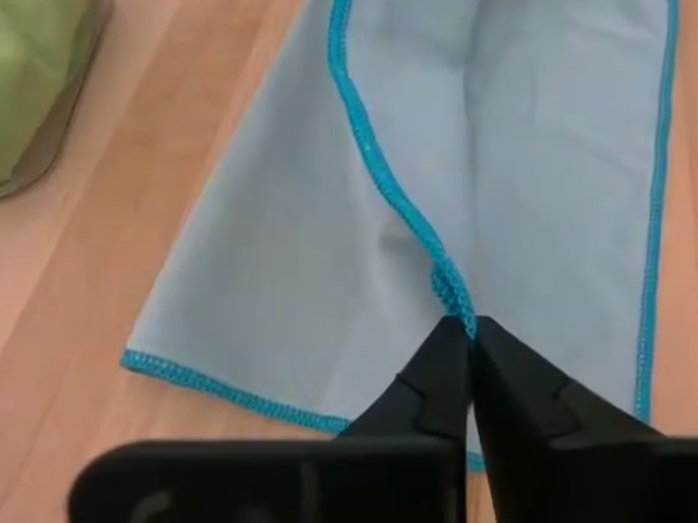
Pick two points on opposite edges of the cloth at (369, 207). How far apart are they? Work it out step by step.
Physical size ≈ 21.6 cm
Endpoints: (196, 207), (661, 207)
Size in pixels = 661 − 196 = 465 px
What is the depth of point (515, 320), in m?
0.21
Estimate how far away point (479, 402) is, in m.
0.09
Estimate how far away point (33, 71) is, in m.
0.21
